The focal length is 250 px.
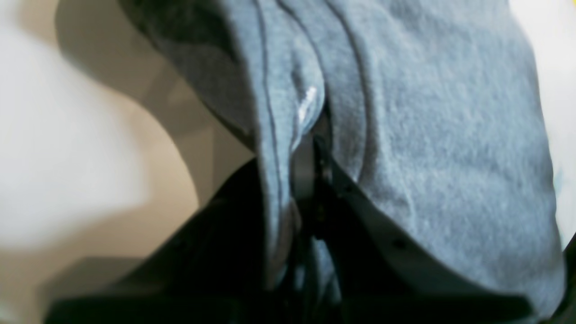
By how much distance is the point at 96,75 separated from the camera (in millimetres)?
102

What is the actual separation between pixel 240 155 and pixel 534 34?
0.26 m

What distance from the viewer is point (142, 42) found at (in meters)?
0.11

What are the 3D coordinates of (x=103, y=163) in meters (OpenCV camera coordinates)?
(-0.078, -0.001, 0.100)

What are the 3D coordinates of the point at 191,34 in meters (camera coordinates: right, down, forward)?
(-0.044, -0.056, 0.104)

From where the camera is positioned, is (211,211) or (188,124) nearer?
(211,211)

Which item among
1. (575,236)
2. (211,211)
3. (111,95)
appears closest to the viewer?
(211,211)

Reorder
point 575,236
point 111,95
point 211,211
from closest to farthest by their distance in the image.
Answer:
point 211,211, point 111,95, point 575,236

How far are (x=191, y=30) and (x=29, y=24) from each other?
2.49 inches

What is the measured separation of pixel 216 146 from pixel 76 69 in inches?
2.52

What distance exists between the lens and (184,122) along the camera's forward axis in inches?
4.44

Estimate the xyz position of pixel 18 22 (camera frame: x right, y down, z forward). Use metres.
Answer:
(-0.109, -0.057, 0.094)

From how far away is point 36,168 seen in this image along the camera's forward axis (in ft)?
0.31

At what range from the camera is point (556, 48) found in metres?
0.21

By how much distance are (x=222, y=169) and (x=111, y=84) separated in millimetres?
59

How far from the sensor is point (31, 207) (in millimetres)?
92

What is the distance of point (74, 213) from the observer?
3.79 inches

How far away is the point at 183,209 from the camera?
0.11 metres

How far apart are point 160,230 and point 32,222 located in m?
0.04

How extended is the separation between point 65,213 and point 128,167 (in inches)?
1.11

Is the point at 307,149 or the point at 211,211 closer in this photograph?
the point at 211,211

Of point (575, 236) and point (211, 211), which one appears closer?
point (211, 211)

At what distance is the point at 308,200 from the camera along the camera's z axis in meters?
0.10
